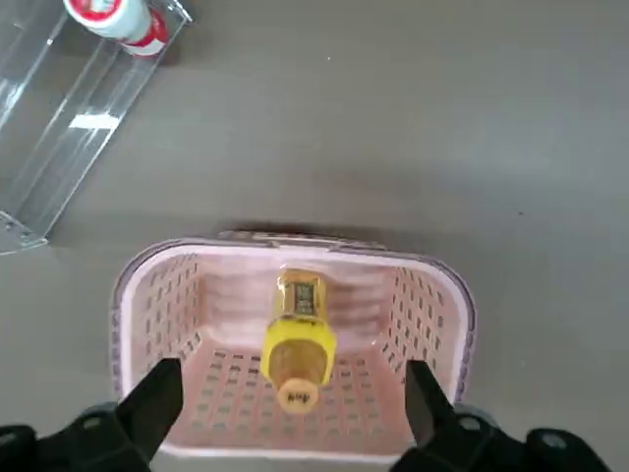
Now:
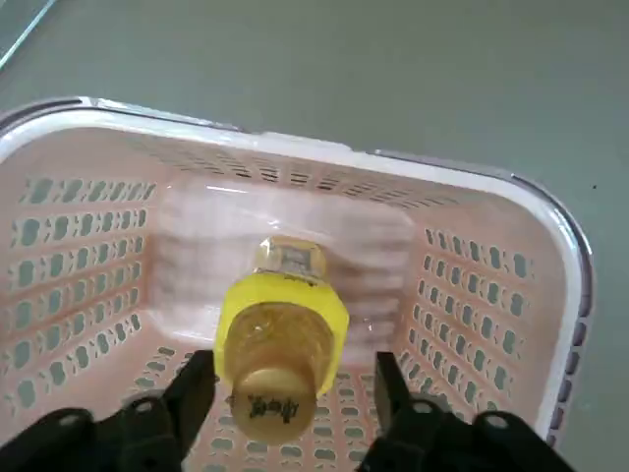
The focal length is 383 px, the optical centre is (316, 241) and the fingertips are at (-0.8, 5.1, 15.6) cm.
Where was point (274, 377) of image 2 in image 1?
[297, 382]
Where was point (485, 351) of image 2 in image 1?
[427, 348]
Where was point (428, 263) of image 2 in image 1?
[397, 282]
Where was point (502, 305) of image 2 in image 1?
[434, 320]
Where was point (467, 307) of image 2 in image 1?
[418, 318]
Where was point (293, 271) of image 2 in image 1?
[302, 313]
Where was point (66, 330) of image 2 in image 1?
[165, 352]
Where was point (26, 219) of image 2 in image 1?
[147, 297]
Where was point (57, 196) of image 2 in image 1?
[158, 277]
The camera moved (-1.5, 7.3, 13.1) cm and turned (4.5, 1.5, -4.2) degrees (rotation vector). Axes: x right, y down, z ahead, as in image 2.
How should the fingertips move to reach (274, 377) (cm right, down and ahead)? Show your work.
Same point in image 1: (297, 382)
Lens distortion: small
Corrected for the turn = (297, 382) rotated by (-4.5, -1.5, 4.2) degrees = (274, 415)
Parallax in y = 415 - 377 = 38 px
Pixels from centre = 415 - 241 = 174 px
Depth = (focal length * move down - pixels from centre * move ahead) / parallax = (383 * 7.3 - 174 * 13.1) / 38 = (2795.9 - 2279.4) / 38 = 516.5 / 38 = 13.6 cm
Right of the camera = (x - centre x) * depth / focal length = (274 - 316) * 13.6 / 383 = -1.5 cm
Down from the camera = (y - centre y) * depth / focal length = (377 - 241) * 13.6 / 383 = 4.8 cm
Offset = (right, down, depth) - fingertips = (-1.5, 4.8, 13.6) - (-0.8, 5.1, 15.6) = (-0.7, -0.3, -2.0) cm
Would the fingertips close on that exact spot? yes
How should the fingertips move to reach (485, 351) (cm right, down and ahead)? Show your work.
Same point in image 1: (427, 348)
Lens distortion: small
Corrected for the turn = (427, 348) rotated by (-4.5, -1.5, 4.2) degrees = (410, 388)
Parallax in x = 410 - 485 = -75 px
Pixels from centre = 410 - 316 = 94 px
Depth = (focal length * move right - pixels from centre * move ahead) / parallax = (383 * (-1.5) - 94 * 13.1) / (-75) = (-574.5 - 1231.4) / (-75) = -1805.9 / (-75) = 24.1 cm
Right of the camera: about 10.7 cm
Down from the camera: about 7.0 cm
Offset = (right, down, depth) - fingertips = (10.7, 7.0, 24.1) - (-0.8, 5.1, 15.6) = (11.5, 1.9, 8.5) cm
Would the fingertips close on that exact spot? no
